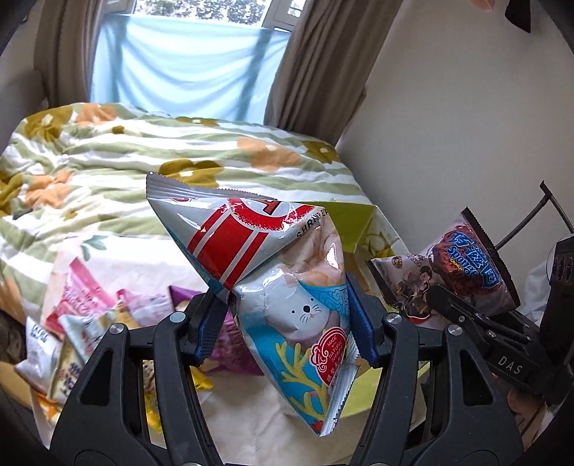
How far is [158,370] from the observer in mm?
47

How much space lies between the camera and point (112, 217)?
1.773ft

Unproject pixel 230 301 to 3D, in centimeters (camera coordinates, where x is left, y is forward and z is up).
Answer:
(2.4, 8.7, -3.5)

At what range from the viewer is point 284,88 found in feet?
3.82

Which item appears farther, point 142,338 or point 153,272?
point 153,272

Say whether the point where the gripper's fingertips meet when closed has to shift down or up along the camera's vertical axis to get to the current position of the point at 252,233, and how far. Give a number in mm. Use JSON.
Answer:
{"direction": "up", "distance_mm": 29}

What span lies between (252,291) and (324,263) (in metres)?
0.04

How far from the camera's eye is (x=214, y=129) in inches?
38.81

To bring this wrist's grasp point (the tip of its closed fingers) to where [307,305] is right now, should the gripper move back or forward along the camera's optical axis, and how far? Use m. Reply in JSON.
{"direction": "back", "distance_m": 0.046}

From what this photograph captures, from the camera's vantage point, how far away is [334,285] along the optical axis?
0.307ft

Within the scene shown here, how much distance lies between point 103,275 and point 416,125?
1261mm

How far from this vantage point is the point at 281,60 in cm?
106.9

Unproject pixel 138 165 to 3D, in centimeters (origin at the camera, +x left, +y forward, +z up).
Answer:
(58.5, 71.2, 20.9)

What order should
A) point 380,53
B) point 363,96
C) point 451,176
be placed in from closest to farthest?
point 451,176 < point 380,53 < point 363,96

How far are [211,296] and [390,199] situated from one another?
3.812 ft

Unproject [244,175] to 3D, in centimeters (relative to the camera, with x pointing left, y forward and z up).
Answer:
(17.0, 87.5, 17.4)

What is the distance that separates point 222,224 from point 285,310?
4.3 centimetres

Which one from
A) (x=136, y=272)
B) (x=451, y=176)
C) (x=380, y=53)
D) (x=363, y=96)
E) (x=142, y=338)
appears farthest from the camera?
(x=363, y=96)

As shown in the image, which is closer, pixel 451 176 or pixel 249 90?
pixel 451 176

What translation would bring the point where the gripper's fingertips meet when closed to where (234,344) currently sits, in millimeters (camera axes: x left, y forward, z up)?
(63, 98, -117)

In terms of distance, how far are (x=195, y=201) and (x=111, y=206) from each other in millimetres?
717

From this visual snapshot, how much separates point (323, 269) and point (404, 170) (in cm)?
109.1

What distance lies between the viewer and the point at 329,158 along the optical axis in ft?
3.98

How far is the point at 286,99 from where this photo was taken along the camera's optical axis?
125.0cm

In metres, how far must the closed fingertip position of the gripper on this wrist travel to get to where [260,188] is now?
0.76

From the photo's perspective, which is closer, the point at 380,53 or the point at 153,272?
the point at 153,272

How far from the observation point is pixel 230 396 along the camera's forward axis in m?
0.23
